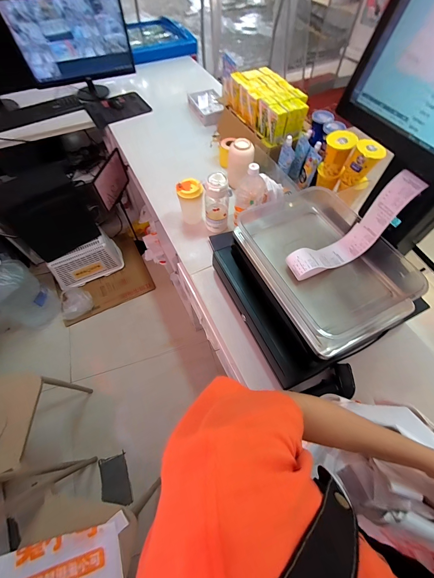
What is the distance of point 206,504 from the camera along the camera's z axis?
125 mm

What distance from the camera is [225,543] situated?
112mm

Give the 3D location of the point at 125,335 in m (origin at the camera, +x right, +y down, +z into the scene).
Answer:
(-0.561, 0.282, 1.485)

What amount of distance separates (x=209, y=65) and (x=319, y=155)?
1.905 m

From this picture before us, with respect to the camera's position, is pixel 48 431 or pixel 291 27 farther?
pixel 291 27

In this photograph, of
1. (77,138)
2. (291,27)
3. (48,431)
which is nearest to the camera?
(48,431)

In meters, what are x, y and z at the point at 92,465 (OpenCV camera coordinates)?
(-0.579, 0.825, 1.133)

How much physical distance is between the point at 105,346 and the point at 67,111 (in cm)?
121.1

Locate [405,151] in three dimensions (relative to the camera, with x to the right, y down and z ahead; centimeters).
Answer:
(31.9, -23.3, 41.1)

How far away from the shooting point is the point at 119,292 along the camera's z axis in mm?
1530

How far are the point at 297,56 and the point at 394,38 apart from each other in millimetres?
2324

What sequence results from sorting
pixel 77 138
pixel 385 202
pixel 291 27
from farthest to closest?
1. pixel 291 27
2. pixel 77 138
3. pixel 385 202

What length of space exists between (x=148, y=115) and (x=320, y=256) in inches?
43.99

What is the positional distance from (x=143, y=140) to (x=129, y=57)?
0.479 m

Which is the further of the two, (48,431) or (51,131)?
(51,131)

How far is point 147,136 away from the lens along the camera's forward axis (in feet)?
3.491

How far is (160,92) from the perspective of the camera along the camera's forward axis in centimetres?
125.6

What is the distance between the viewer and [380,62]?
1.313ft

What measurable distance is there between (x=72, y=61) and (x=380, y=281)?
60.20 inches

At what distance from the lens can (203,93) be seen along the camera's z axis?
1.158 meters

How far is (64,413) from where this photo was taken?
105.6cm

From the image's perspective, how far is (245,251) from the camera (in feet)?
1.969
